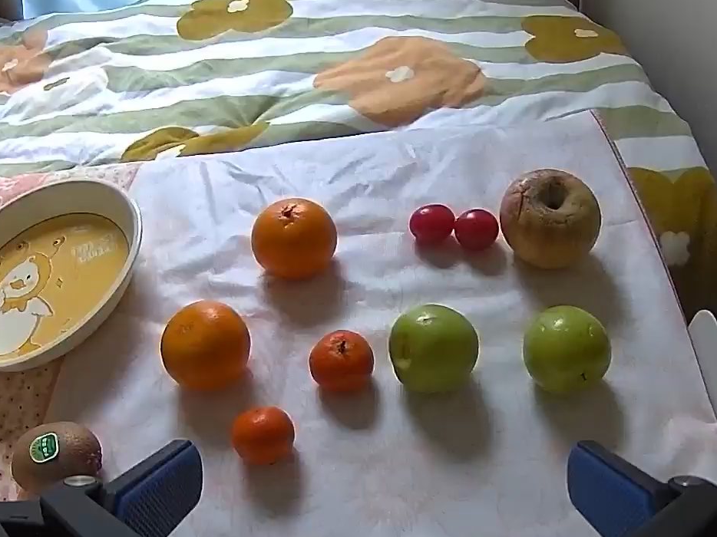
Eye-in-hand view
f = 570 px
Suppose the image were accidentally flipped top-to-bottom. On which side of centre would the kiwi then be, left or right?
Answer: left
Of the two upright gridlines in a rule-of-thirds overlay, which one, right or left, is more distant from the kiwi?
Answer: right
